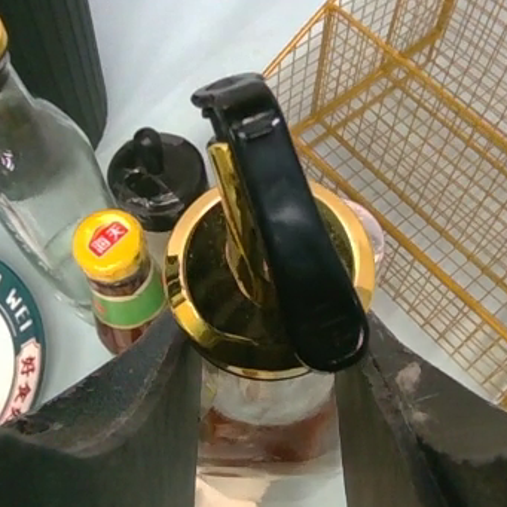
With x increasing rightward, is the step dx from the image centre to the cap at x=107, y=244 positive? no
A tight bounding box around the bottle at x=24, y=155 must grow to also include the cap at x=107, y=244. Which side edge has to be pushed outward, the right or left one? right
